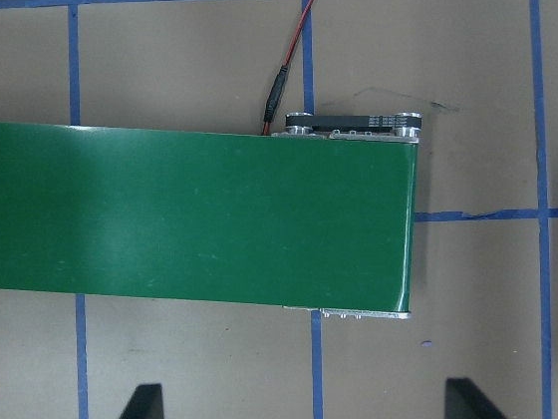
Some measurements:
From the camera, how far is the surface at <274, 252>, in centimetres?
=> approx. 40.9 centimeters
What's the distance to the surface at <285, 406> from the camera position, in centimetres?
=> approx. 47.7 centimeters
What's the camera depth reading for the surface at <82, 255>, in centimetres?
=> approx. 40.9 centimeters
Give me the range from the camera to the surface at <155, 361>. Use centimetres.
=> approx. 47.5 centimeters
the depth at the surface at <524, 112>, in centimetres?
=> approx. 48.3 centimeters
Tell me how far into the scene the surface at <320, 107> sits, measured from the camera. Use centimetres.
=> approx. 48.0 centimeters
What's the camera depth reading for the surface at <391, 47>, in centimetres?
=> approx. 48.1 centimeters
